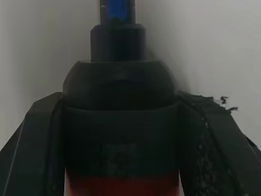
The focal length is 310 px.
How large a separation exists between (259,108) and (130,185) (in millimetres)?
48

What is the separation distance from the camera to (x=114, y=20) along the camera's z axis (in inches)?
3.58

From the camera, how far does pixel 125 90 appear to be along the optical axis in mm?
83

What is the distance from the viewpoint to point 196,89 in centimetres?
10.0

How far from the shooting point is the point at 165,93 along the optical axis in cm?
8.9

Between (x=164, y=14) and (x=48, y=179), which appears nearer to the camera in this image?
(x=48, y=179)

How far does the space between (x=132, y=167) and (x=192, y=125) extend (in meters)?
0.019

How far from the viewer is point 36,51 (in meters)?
0.104

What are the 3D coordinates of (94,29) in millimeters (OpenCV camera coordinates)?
(-11, -21, 94)

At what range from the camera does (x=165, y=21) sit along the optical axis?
0.098 meters

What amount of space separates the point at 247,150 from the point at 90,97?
3.9 centimetres

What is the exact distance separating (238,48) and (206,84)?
0.015 meters

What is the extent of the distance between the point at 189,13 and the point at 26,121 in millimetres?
59

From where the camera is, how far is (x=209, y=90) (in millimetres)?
100

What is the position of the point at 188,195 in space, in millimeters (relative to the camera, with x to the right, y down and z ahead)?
(15, 26, 88)

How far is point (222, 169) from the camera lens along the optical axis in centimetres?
6.8

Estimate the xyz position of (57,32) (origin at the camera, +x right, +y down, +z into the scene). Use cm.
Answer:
(-2.4, -2.2, 10.1)

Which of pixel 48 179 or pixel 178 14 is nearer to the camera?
pixel 48 179

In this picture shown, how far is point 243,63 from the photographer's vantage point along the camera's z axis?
0.101m

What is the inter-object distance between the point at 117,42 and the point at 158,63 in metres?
0.015

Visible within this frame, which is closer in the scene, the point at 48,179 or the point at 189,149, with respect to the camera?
the point at 48,179
